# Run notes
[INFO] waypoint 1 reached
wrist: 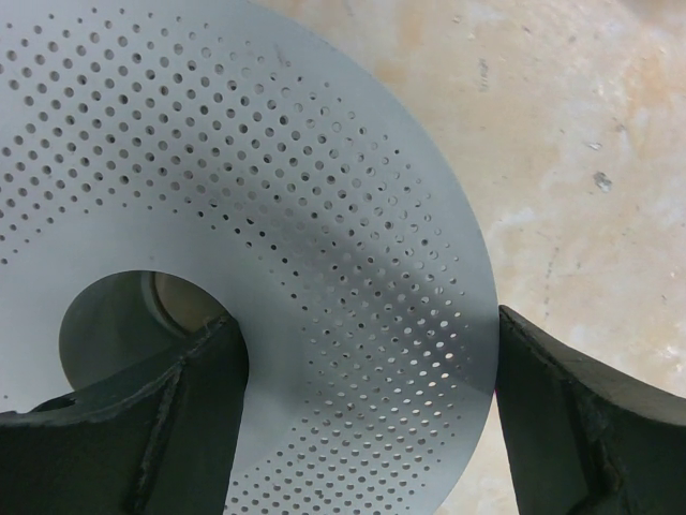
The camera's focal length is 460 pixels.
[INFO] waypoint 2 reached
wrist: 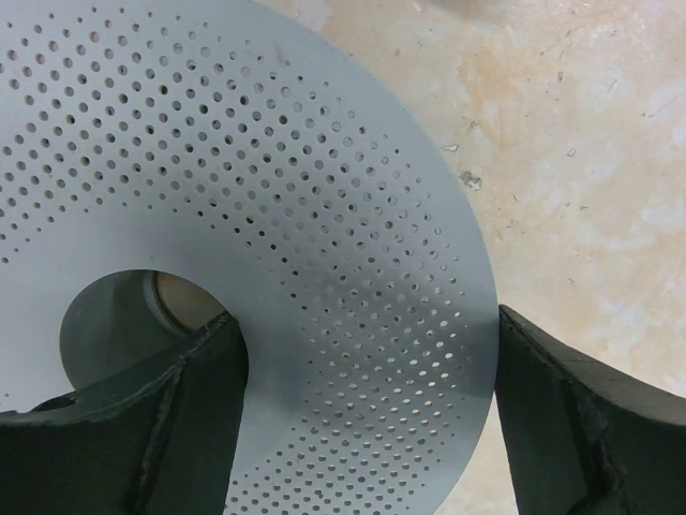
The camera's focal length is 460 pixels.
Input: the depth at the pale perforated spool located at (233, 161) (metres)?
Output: 0.117
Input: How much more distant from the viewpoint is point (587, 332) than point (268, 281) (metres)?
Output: 0.067
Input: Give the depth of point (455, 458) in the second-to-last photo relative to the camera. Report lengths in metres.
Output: 0.139
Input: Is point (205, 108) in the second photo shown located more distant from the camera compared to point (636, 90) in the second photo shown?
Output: No.
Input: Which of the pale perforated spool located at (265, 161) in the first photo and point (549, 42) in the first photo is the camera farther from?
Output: point (549, 42) in the first photo
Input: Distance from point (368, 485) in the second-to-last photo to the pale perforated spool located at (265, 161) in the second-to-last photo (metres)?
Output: 0.102
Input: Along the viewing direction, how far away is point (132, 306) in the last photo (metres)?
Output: 0.146
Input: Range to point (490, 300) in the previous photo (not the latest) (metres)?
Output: 0.123
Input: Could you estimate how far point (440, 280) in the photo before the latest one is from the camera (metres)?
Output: 0.122
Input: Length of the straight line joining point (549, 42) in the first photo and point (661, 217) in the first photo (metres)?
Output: 0.084
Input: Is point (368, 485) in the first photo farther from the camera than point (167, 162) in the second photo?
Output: Yes.
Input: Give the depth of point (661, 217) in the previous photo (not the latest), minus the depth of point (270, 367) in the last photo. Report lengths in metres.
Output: 0.045
